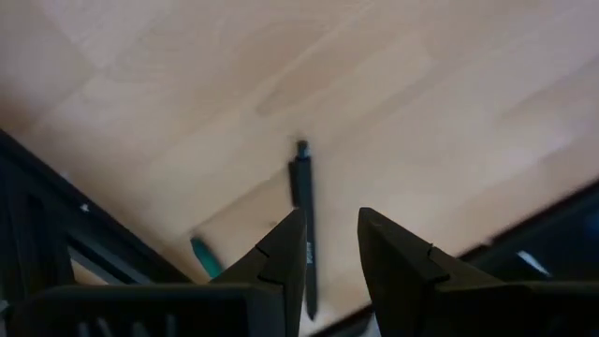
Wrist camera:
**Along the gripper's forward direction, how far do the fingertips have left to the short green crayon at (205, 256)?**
I'd say 67 millimeters.

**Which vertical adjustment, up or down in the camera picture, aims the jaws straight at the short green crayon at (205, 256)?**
Move down in the image.

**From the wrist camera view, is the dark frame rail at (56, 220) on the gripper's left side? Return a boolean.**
true

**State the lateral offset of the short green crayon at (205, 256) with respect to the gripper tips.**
Roughly 72 millimeters left.

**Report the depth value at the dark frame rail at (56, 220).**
Its depth is about 145 millimeters.

